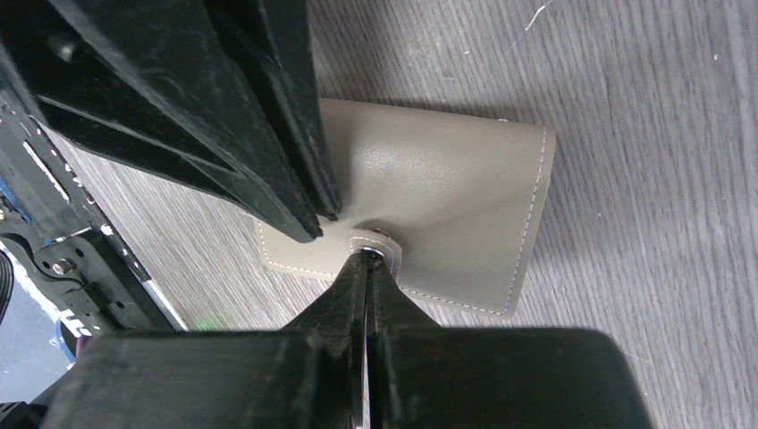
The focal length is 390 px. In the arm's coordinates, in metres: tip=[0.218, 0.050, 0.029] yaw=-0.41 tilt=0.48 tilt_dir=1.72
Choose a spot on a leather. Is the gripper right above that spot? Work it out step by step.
Leather: pixel (443, 173)
Going straight down, the gripper lands at: (382, 234)
Gap right in the image ≈ 0.026 m
Gap up in the image ≈ 0.041 m
Image right, in the arm's axes = (cos(yaw), sin(yaw)) = (cos(-0.41), sin(-0.41)) = (0.917, -0.399)
Image up, in the arm's axes = (-sin(yaw), cos(yaw)) = (0.399, 0.917)
Move = gap right × image right + gap up × image up = 0.026 × (0.917, -0.399) + 0.041 × (0.399, 0.917) = (0.040, 0.027) m
New position = tip + move = (0.218, 0.050) + (0.040, 0.027) = (0.258, 0.077) m
Length of the move = √(0.040² + 0.027²) = 0.048 m
Lined up (within 0.02 m)? 0.048 ≥ 0.02, so no
